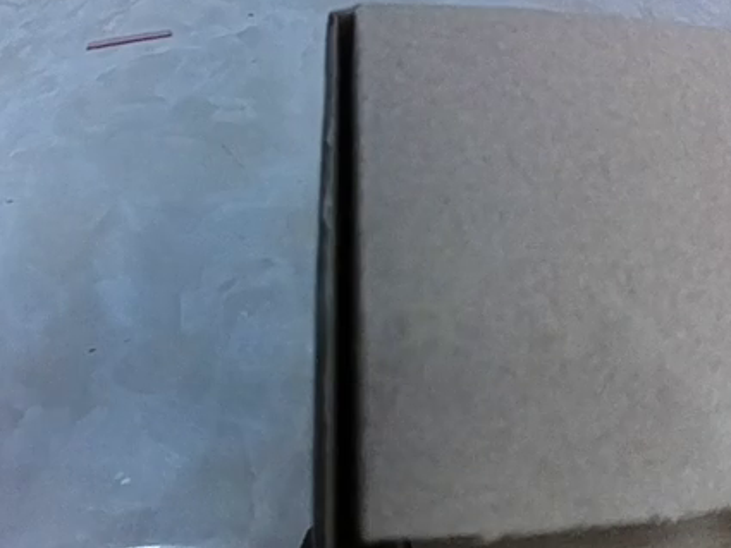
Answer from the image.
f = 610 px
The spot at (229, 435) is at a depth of 14cm.
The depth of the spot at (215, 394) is 15cm.
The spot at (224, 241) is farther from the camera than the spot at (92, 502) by 4cm.
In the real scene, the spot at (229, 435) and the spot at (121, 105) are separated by 13cm, point to point.
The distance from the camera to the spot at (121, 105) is 20cm.
